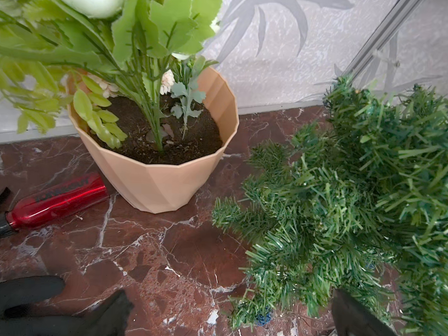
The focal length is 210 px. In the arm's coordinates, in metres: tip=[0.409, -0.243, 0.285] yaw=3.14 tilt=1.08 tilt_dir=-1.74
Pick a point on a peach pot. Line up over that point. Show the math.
Peach pot: pixel (157, 188)
Spot straight below the gripper: (175, 319)
Gap right in the image ~ -0.051 m
Gap up in the image ~ 0.123 m
Image right, in the arm's axes = (cos(yaw), sin(yaw)) = (cos(3.14), sin(3.14)) = (-1.000, 0.002)
Image up, in the arm's axes = (-sin(yaw), cos(yaw)) = (-0.002, -1.000)
Move = gap right * image right + gap up * image up = -0.051 * (-1.000, 0.002) + 0.123 * (-0.002, -1.000) = (0.051, -0.123) m
New position = tip + move = (0.409, -0.243) + (0.051, -0.123) = (0.460, -0.366) m
Length of the move = sqrt(0.051**2 + (-0.123)**2) = 0.133 m
Lined up before the move (within 0.02 m)? 0.133 >= 0.02, so no
